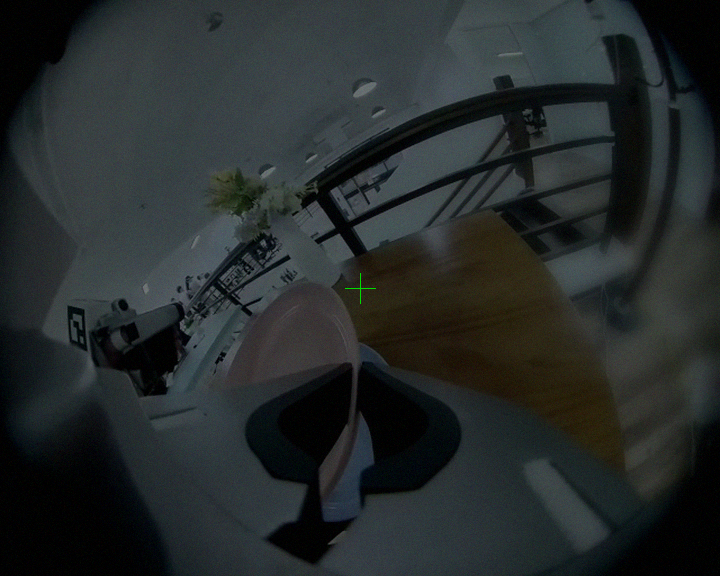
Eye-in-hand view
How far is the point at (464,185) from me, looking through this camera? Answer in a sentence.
The point at (464,185) is at a depth of 5.4 feet.
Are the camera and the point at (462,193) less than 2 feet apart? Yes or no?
no
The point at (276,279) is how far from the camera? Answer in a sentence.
The point at (276,279) appears at a camera distance of 16.4 feet.
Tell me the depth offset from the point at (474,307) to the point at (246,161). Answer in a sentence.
From the camera, the point at (246,161) is more distant than the point at (474,307) by 11.3 feet.
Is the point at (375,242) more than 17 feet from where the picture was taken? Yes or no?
no
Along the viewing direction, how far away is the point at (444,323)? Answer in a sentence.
As far as I can tell, the point at (444,323) is 0.8 feet from the camera.
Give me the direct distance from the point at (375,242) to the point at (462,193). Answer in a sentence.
The estimated distance from the point at (462,193) to the point at (375,242) is 4.4 feet.
